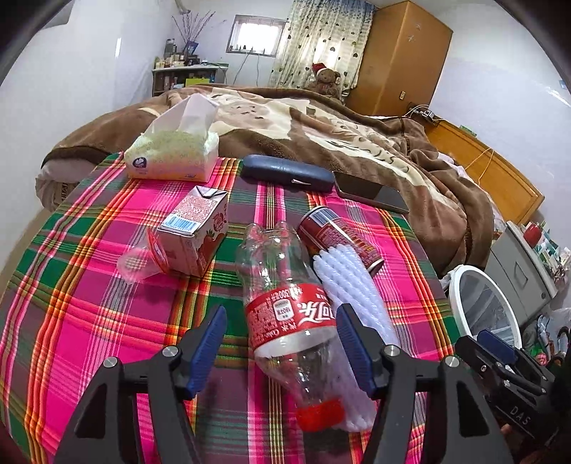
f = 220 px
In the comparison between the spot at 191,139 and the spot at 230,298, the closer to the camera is the spot at 230,298.
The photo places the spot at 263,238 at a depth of 16.3 centimetres.
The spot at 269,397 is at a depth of 13.2 centimetres.
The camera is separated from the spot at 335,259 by 15.9 centimetres.
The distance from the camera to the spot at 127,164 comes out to 24.0 centimetres.
